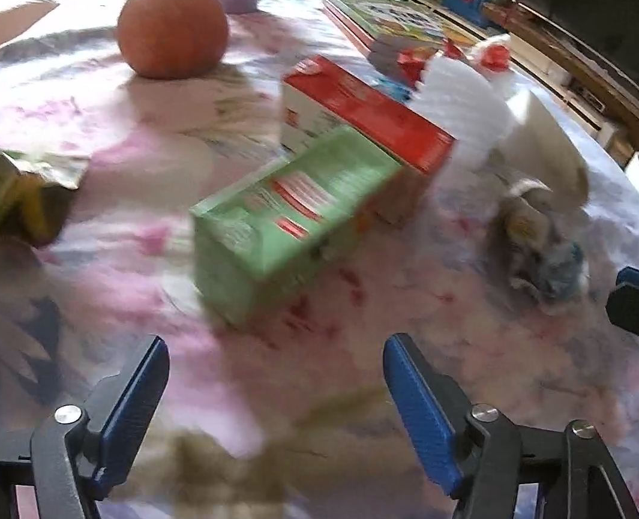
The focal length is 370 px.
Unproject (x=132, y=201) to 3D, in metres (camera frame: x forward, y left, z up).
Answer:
(0.162, 0.090, 0.028)

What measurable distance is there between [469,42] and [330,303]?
36.8cm

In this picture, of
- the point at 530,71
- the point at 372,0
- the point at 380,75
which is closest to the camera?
the point at 380,75

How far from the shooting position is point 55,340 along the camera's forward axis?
11.9cm

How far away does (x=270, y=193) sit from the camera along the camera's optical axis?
12.4cm

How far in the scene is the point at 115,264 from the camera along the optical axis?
0.471 feet

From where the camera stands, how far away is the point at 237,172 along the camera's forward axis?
183 millimetres

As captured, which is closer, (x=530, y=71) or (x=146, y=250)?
(x=146, y=250)

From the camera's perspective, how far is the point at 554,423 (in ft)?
0.442

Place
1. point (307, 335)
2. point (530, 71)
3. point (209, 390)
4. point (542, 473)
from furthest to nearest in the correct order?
point (530, 71) > point (307, 335) > point (209, 390) > point (542, 473)

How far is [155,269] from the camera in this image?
0.147 m

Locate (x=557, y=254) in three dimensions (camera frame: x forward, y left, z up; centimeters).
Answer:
(15.2, -11.5, 0.1)

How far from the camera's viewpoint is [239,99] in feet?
0.740

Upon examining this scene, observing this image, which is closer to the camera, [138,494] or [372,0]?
[138,494]

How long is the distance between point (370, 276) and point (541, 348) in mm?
97

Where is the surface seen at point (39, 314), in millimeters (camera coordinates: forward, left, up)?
(123, 117, -25)

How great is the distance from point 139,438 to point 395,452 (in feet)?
0.286

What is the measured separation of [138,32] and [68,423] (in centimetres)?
26.3

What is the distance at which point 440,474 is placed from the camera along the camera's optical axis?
0.070 meters

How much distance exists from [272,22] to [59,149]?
269 mm

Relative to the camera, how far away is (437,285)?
169 mm

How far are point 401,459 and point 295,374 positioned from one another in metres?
0.051

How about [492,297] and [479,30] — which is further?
[479,30]
